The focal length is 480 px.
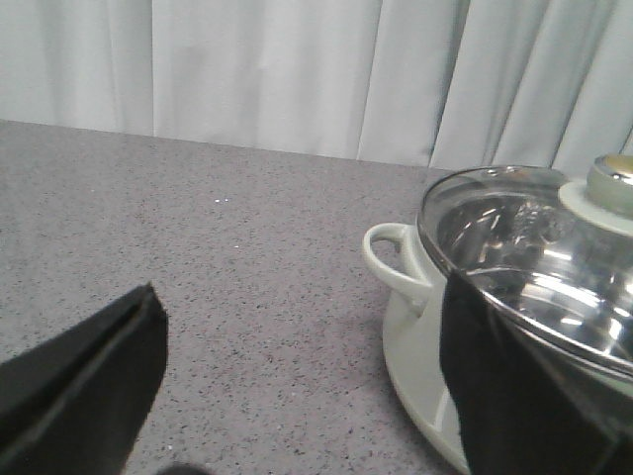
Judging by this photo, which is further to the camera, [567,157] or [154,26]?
[567,157]

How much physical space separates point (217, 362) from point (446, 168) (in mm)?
521

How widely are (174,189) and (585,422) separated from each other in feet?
1.982

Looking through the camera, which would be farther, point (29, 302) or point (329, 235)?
point (329, 235)

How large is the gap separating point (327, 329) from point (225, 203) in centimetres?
24.7

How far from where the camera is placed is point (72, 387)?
0.239 ft

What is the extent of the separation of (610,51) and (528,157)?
0.588 ft

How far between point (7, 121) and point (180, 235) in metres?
0.443

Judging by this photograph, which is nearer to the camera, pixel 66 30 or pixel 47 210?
pixel 47 210

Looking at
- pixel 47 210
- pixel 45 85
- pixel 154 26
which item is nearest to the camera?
pixel 47 210

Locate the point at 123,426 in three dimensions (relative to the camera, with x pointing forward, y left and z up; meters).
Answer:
(0.089, 0.035, -0.038)

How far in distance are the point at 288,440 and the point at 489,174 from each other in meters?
0.251

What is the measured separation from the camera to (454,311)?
0.358 ft

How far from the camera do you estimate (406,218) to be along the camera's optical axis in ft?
2.047

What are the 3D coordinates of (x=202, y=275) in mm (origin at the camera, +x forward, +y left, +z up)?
(477, 113, -59)

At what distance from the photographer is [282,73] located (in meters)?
0.713

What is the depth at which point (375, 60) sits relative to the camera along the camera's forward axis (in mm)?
692

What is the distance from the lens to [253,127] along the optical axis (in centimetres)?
75.9

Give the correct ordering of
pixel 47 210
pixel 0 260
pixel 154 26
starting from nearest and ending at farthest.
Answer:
pixel 0 260, pixel 47 210, pixel 154 26

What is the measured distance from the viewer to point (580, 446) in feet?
0.227

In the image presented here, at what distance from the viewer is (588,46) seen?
69.1cm

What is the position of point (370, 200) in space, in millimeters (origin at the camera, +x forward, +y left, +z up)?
(658, -72, 21)

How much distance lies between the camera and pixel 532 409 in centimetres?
8.0
